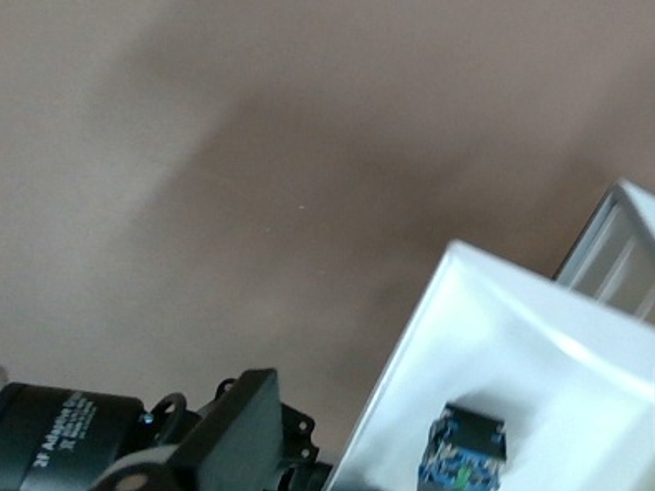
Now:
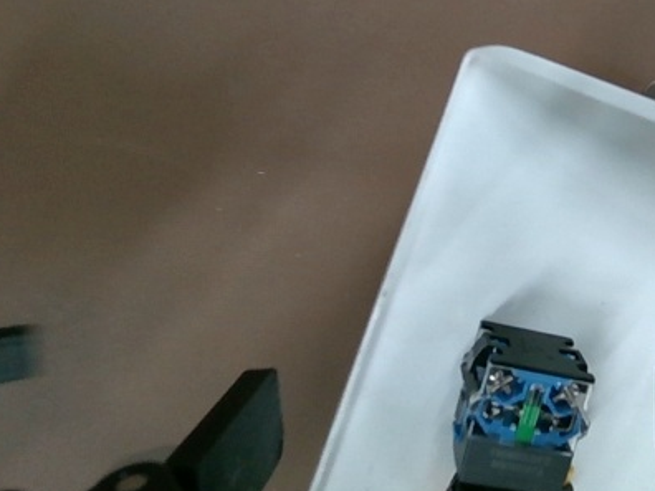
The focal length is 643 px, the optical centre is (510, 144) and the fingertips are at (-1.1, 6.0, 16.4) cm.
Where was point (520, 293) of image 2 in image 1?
[475, 390]
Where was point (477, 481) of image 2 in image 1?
out of view
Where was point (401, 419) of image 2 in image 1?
[388, 454]
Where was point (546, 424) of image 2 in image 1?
[474, 480]
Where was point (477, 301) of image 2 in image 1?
[446, 391]
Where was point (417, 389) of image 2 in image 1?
[401, 438]
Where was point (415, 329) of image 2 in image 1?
[402, 404]
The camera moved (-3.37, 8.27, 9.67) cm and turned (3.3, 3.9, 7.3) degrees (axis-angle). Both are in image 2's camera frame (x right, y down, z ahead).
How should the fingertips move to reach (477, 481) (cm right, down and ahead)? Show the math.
Match in image 1: out of view, so can't triangulate
Estimated depth ≈ 20.8 cm
Right of the camera = (x - centre x) × depth / focal length = (477 - 510) × 20.8 / 643 = -1.1 cm
Down from the camera = (y - centre y) × depth / focal length = (481 - 144) × 20.8 / 643 = 10.9 cm
From the fingertips = (right, down, depth) - fingertips = (-1.1, 10.9, 20.8) - (-1.1, 6.0, 16.4) = (0.0, 4.9, 4.4) cm
Would the fingertips close on that exact spot? no
